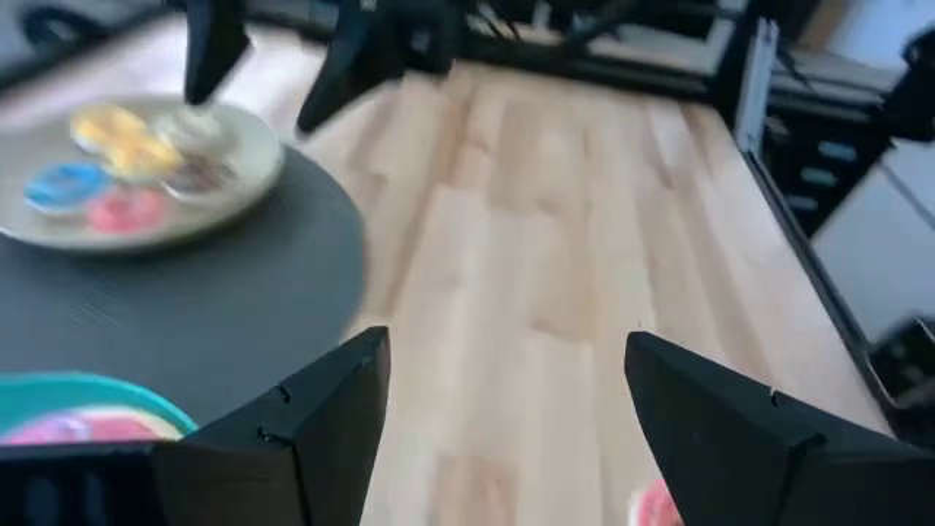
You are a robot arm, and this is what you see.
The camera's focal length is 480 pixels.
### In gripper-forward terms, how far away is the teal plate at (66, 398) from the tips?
85 mm

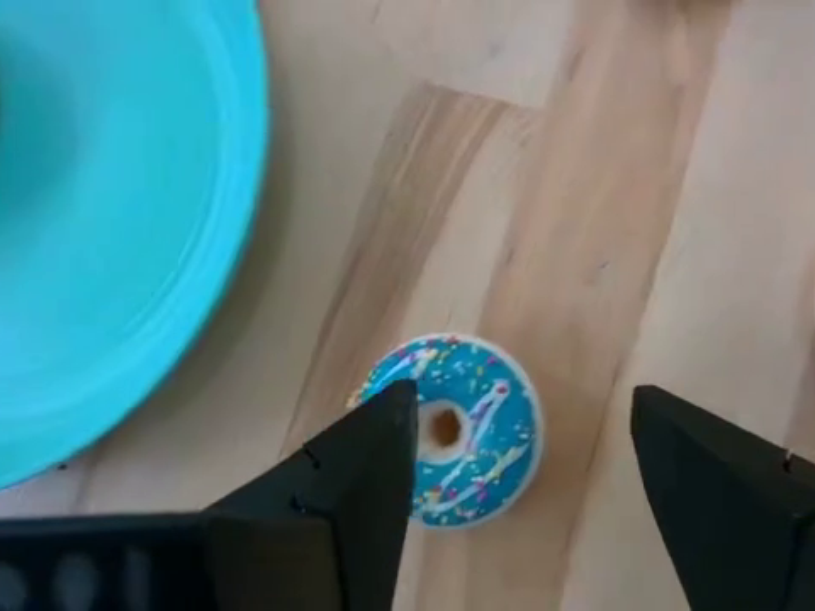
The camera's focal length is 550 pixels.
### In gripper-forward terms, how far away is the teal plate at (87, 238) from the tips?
66 mm

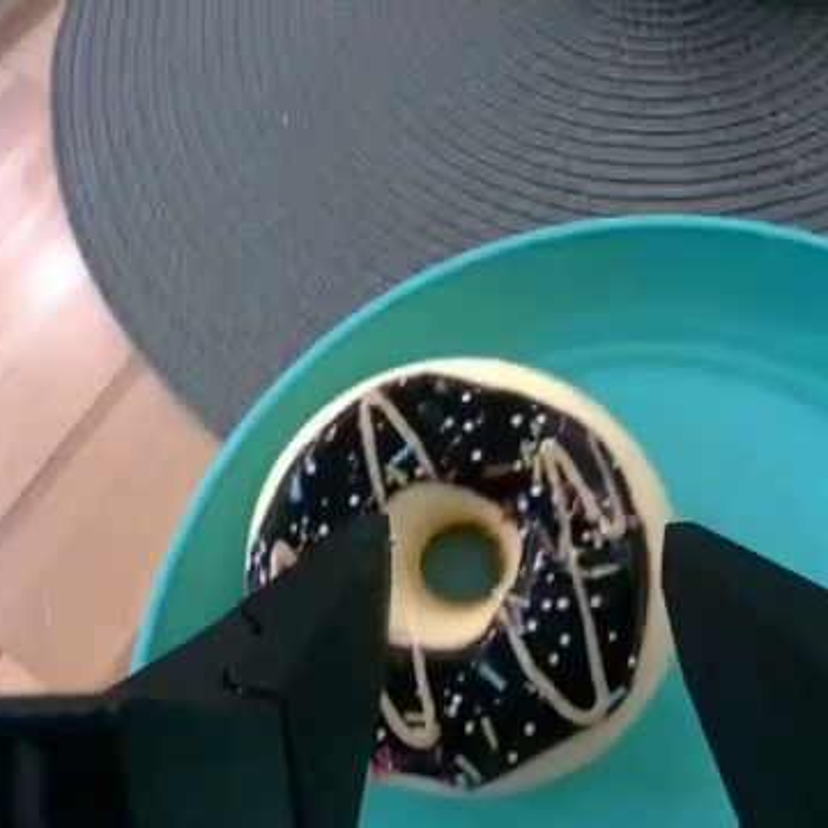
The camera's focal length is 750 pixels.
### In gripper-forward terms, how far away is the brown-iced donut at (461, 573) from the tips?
29 mm

